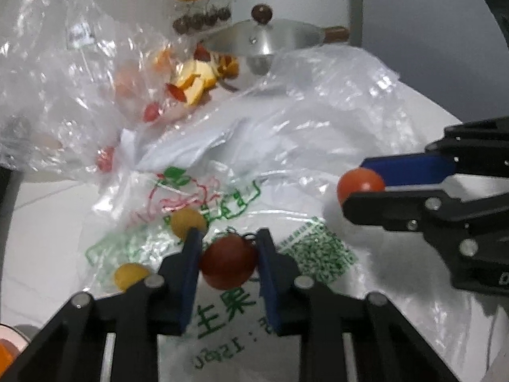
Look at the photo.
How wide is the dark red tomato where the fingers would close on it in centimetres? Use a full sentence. The dark red tomato is roughly 3.0 centimetres across.
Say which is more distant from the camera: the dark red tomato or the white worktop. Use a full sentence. Of the pair the dark red tomato and the white worktop, the one farther out is the white worktop.
